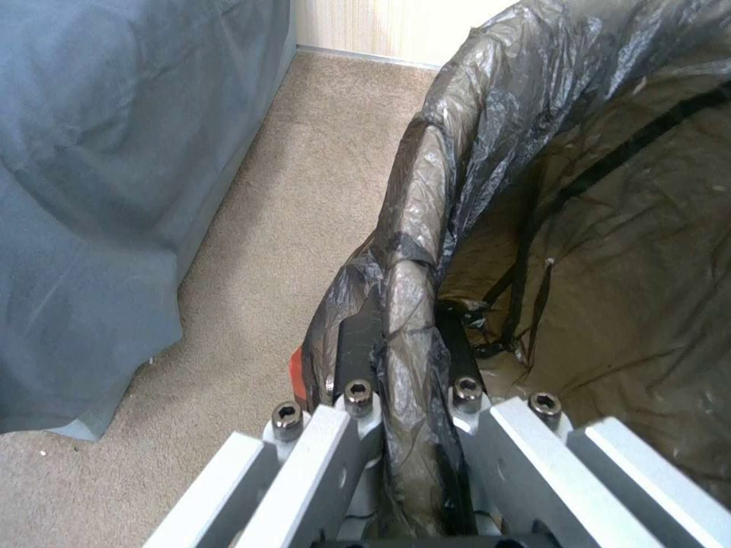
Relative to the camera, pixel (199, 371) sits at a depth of 19.9 in.
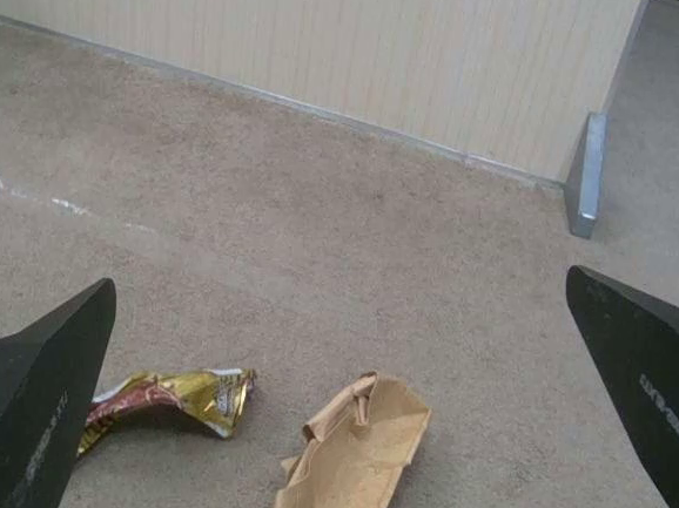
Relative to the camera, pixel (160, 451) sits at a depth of 19.3 in.
